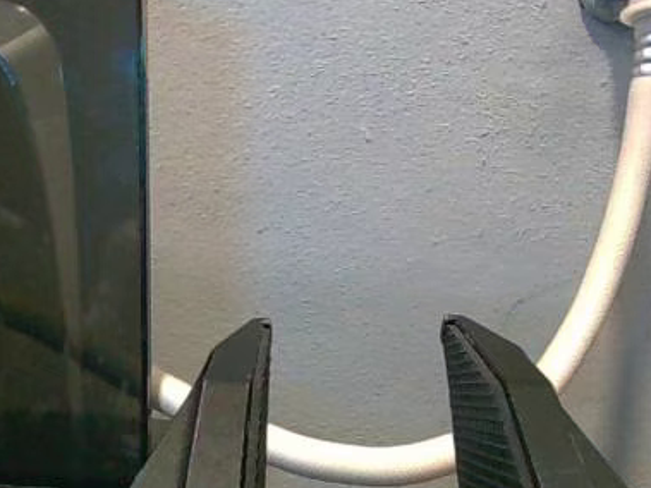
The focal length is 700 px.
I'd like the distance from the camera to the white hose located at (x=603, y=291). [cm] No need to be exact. About 36 cm from the camera.
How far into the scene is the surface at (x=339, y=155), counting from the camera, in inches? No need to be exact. Close to 19 in.
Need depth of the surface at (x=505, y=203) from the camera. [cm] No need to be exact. The depth is 48 cm.
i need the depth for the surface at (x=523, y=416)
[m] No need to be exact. Roughly 0.08 m from the viewpoint.
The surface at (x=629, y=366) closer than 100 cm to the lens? yes
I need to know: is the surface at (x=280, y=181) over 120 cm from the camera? no
